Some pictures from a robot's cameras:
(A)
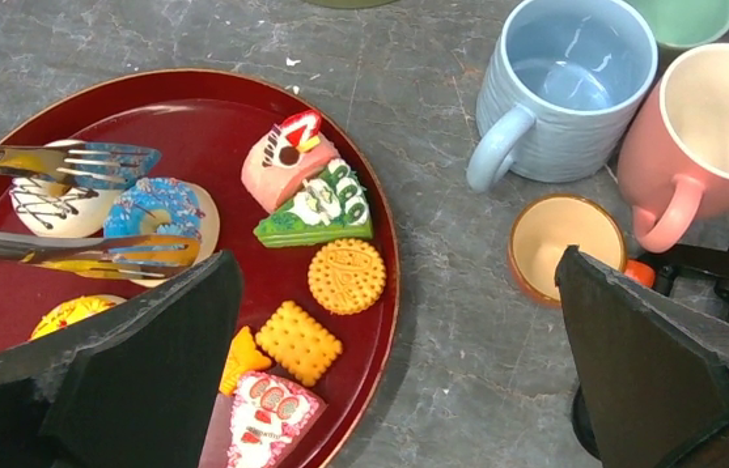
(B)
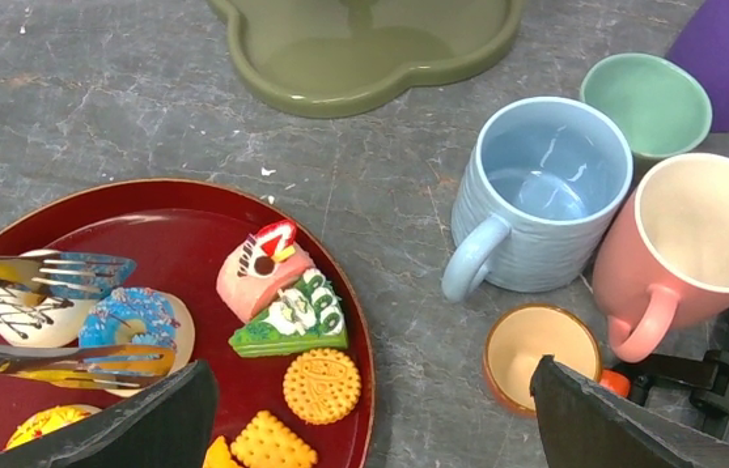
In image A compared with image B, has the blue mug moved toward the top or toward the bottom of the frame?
toward the top

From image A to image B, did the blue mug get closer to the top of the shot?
no

